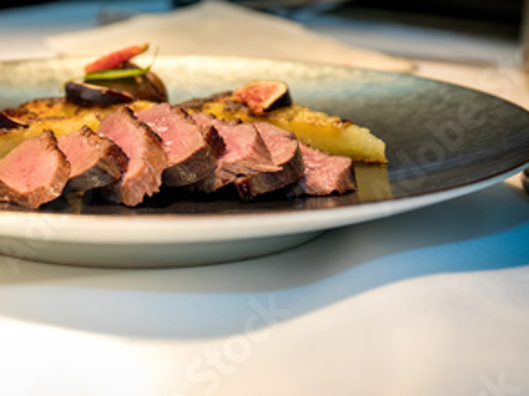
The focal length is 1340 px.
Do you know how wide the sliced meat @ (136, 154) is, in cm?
2 centimeters.
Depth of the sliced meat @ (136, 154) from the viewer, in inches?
16 inches.
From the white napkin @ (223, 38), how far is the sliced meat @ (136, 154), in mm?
262 millimeters.
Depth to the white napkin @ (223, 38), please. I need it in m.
0.67 meters.
